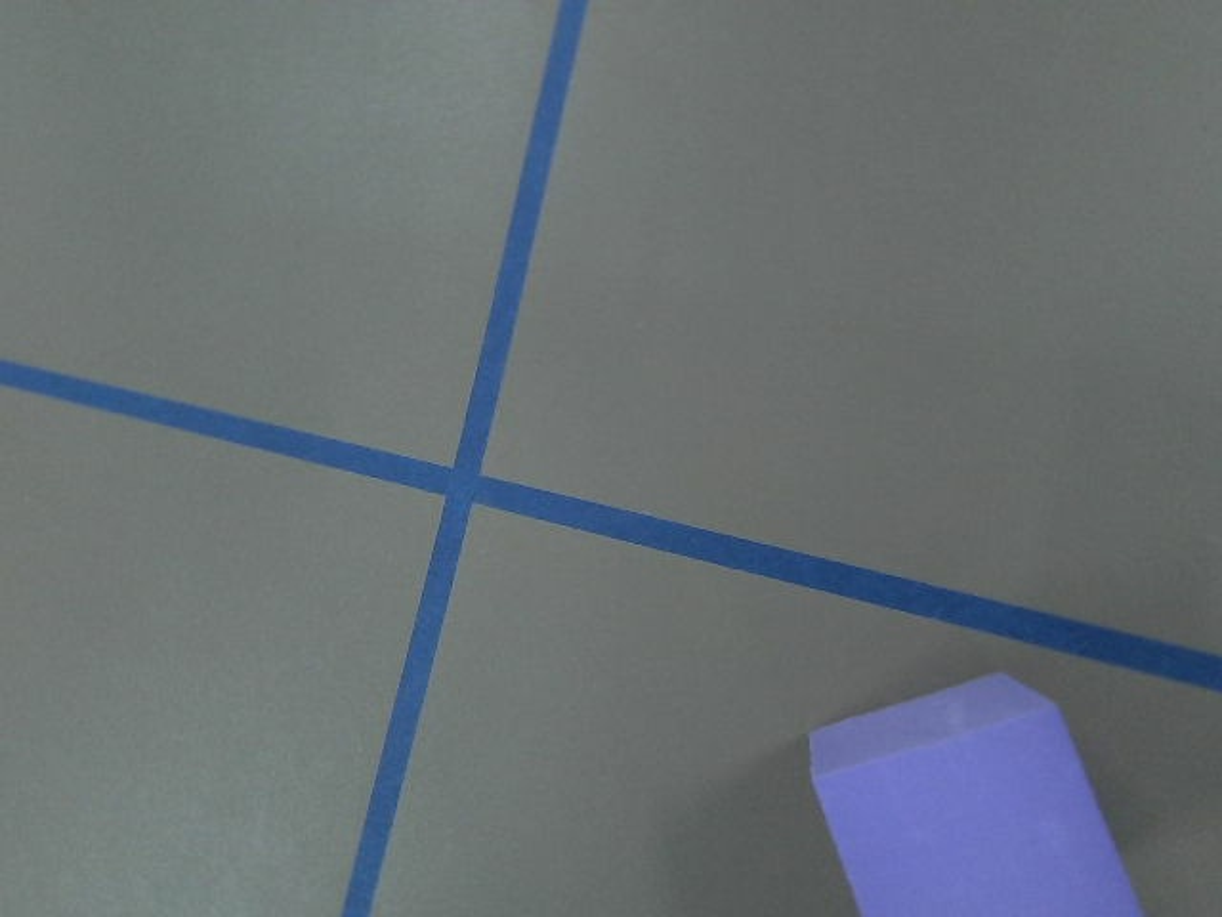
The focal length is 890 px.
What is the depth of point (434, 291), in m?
0.315
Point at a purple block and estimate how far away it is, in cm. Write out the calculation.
Location: (961, 810)
Opposite edges: (847, 866), (1090, 785)
Apparent span = sqrt((1090 - 847)^2 + (866 - 785)^2) = 256 px
True span ≈ 5.8 cm
Distance from the camera = focal length * true span / apparent span = 890 * 5.8 / 256 = 20.2 cm
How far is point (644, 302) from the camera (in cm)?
29.8
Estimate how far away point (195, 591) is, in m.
0.328
